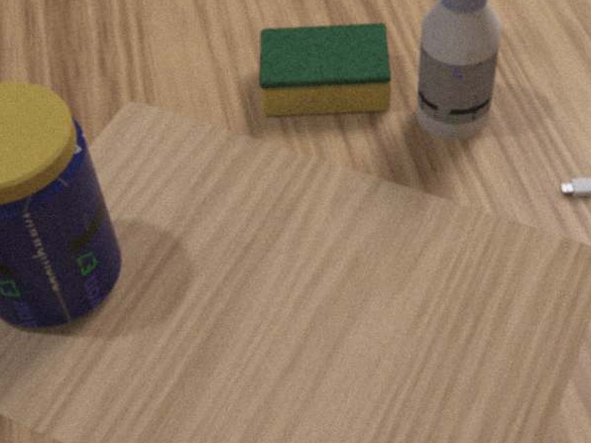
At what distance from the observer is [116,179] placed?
68.5cm

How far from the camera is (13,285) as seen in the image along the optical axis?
1.867 feet

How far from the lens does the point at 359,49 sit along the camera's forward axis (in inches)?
27.82

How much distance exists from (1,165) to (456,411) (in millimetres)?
283

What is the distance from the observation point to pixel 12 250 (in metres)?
0.543

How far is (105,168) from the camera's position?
69.2cm

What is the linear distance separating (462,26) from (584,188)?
0.134 m

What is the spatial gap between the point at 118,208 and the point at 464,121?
24.3 cm

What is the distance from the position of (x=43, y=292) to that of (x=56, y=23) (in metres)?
0.302

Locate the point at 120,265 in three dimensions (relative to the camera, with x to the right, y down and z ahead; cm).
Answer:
(-11.1, 2.8, 62.7)

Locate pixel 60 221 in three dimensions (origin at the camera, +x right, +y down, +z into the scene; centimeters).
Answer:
(-12.9, 0.0, 54.4)

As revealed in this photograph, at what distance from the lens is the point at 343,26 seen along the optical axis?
0.723m

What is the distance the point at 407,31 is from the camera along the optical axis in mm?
767

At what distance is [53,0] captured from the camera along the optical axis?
0.817 meters

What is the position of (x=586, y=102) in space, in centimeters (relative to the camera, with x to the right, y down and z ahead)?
(20.8, -8.5, 70.7)

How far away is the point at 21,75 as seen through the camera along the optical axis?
0.760 meters

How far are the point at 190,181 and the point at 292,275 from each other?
10.8 cm

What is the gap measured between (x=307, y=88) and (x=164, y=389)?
0.788 ft
